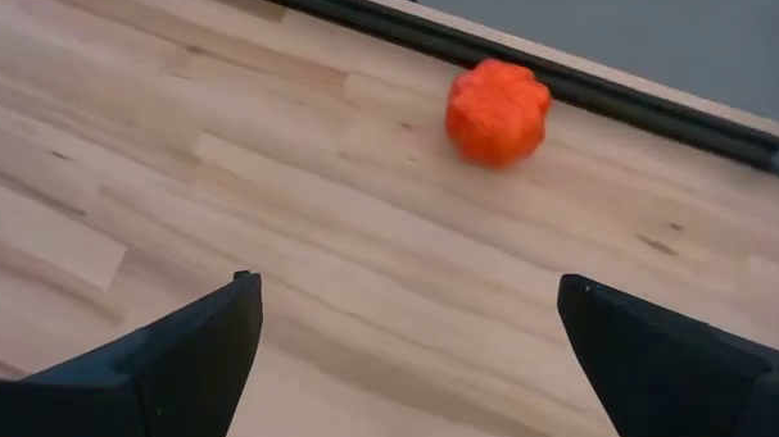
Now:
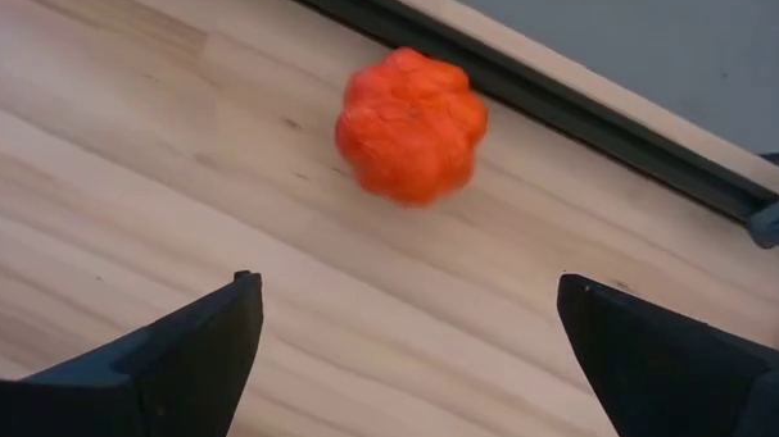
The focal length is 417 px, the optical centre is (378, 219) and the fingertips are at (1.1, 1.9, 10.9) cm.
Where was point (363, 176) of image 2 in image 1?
[464, 143]
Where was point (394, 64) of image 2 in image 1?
[483, 67]
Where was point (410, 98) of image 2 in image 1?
[496, 85]
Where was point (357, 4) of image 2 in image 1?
[449, 40]
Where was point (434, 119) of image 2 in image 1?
[514, 96]
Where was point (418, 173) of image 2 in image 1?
[506, 132]
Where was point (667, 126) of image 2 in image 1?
[678, 98]
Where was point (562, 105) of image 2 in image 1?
[602, 91]
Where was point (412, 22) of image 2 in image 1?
[488, 49]
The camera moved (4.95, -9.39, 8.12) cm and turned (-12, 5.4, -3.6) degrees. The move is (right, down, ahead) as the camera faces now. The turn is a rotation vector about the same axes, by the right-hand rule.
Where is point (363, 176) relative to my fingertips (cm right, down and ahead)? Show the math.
Same point in image 1: (464, 143)
Lens distortion: small
Corrected for the turn = (464, 143) rotated by (12, -5.4, 3.6) degrees = (435, 55)
Shift in y = 55 − 176 = -121 px
Pixels from centre = 55 − 219 = -164 px
Depth = (focal length × move down − pixels from centre × move ahead) ÷ shift = (417 × (-9.39) − (-164) × 8.12) ÷ (-121) = (-3915.63 − (-1331.68)) ÷ (-121) = -2583.95 ÷ (-121) = 21.4 cm
Right of the camera = (x − centre x) × depth ÷ focal length = (363 − 378) × 21.4 ÷ 417 = -0.8 cm
Down from the camera = (y − centre y) × depth ÷ focal length = (176 − 219) × 21.4 ÷ 417 = -2.2 cm
From the fingertips = (right, down, depth) − fingertips = (-0.8, -2.2, 21.4) − (1.1, 1.9, 10.9) = (-1.9, -4.1, 10.5) cm
Between the fingers? no
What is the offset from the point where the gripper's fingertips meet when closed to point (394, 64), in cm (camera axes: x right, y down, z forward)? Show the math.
Same point in image 1: (483, 67)
Lens distortion: small
Corrected for the turn = (483, 67) rotated by (12, -5.4, 3.6) degrees = (464, -30)
Shift in y = -30 − 64 = -94 px
Pixels from centre = -30 − 219 = -249 px
Depth = (focal length × move down − pixels from centre × move ahead) ÷ shift = (417 × (-9.39) − (-249) × 8.12) ÷ (-94) = (-3915.63 − (-2021.88)) ÷ (-94) = -1893.75 ÷ (-94) = 20.1 cm
Right of the camera = (x − centre x) × depth ÷ focal length = (394 − 378) × 20.1 ÷ 417 = 0.8 cm
Down from the camera = (y − centre y) × depth ÷ focal length = (64 − 219) × 20.1 ÷ 417 = -7.5 cm
From the fingertips = (right, down, depth) − fingertips = (0.8, -7.5, 20.1) − (1.1, 1.9, 10.9) = (-0.3, -9.4, 9.2) cm
Between the fingers? no
